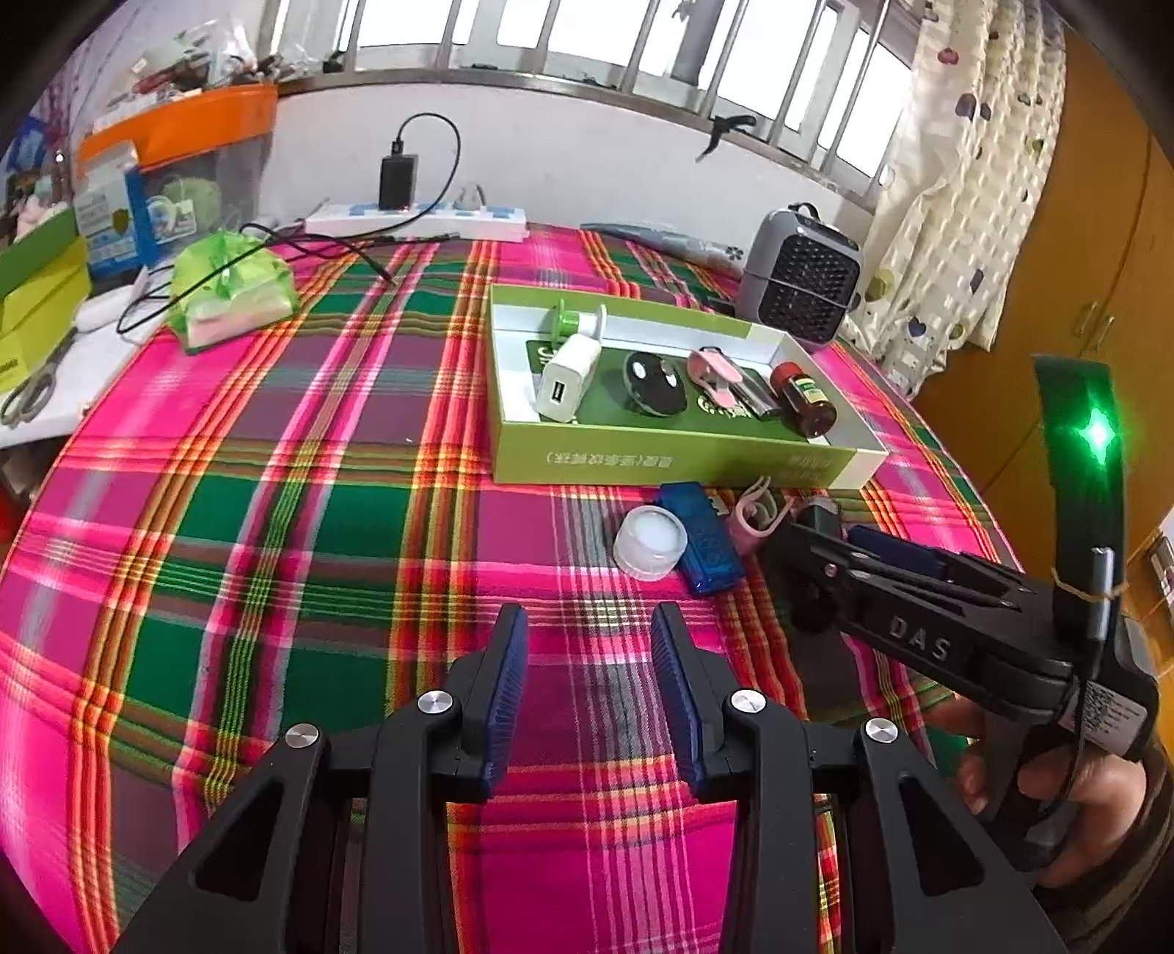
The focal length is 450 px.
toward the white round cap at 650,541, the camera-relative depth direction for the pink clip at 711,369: closer
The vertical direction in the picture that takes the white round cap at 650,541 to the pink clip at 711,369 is up.
